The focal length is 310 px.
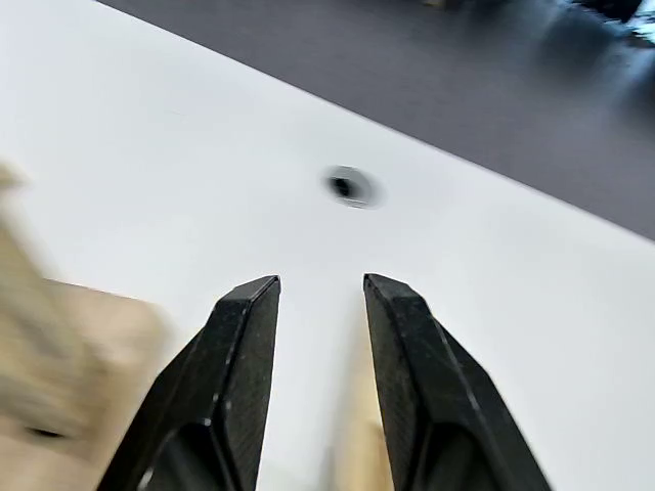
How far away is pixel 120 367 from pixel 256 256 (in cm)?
11.0

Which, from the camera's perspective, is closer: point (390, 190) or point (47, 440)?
point (47, 440)

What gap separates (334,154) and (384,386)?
11.40 inches

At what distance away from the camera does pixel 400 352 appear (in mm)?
64

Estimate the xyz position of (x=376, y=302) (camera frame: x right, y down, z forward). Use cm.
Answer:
(1.4, 1.0, 8.4)

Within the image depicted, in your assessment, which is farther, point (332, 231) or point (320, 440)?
point (332, 231)

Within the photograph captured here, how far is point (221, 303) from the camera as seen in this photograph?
0.075m

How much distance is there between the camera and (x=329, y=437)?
0.556 feet

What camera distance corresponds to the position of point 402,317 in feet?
0.230

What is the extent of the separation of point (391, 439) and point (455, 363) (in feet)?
0.077

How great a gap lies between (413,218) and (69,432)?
28.0cm

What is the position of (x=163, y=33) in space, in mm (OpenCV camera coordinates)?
(-203, -293, 391)

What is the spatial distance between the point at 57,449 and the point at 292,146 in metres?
0.286

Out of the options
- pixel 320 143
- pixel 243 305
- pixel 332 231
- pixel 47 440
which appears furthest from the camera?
pixel 320 143

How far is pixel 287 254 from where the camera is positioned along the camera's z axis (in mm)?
240

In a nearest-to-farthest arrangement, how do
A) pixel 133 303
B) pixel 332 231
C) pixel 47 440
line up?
pixel 47 440 < pixel 133 303 < pixel 332 231

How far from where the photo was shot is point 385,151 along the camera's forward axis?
1.146 feet

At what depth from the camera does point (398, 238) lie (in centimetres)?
27.6

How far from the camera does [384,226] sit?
11.06 inches

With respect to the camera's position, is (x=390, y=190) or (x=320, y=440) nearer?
(x=320, y=440)

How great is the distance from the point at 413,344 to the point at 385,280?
3.0cm

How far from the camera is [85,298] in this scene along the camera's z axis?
0.533ft

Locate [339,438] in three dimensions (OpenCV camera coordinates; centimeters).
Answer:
(0.8, 9.5, 17.0)
